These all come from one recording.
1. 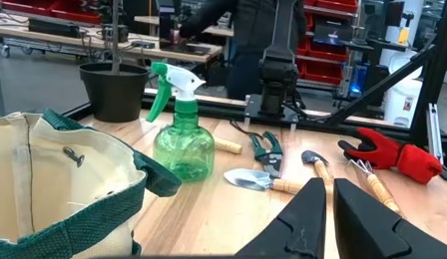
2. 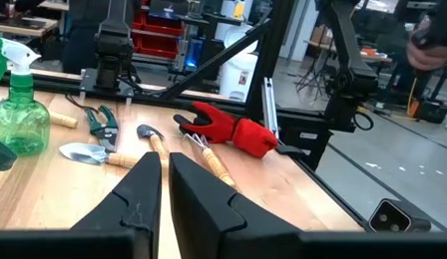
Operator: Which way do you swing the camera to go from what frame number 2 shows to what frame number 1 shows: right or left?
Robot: left
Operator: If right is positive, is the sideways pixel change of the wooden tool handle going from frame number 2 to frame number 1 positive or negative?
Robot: positive
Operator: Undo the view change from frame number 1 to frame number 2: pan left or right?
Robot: left
